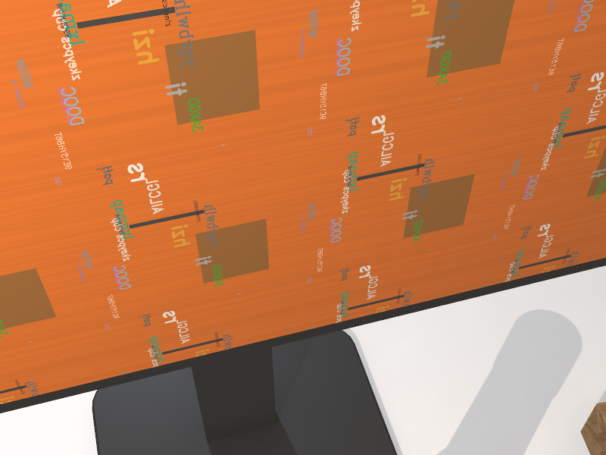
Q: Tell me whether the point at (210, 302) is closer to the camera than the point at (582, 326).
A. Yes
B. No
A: A
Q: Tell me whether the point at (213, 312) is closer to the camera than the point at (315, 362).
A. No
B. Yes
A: B
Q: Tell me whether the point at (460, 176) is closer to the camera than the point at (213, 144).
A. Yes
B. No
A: B
